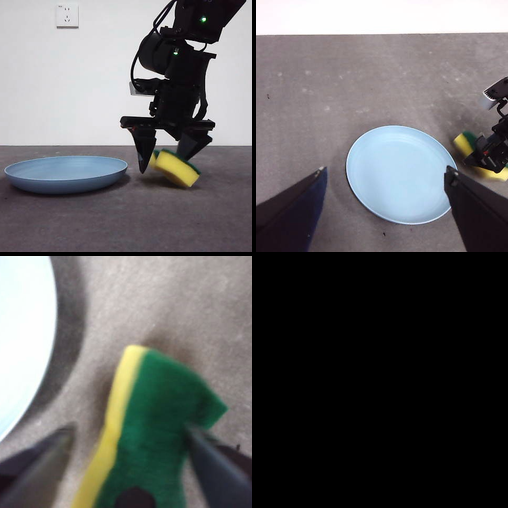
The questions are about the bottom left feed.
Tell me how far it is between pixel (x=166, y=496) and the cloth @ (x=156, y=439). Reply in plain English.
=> Looks like 1.3 inches.
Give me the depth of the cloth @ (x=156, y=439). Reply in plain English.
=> Roughly 5.2 inches from the viewpoint.
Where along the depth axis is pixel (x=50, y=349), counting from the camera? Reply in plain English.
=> Its depth is about 5.3 inches.
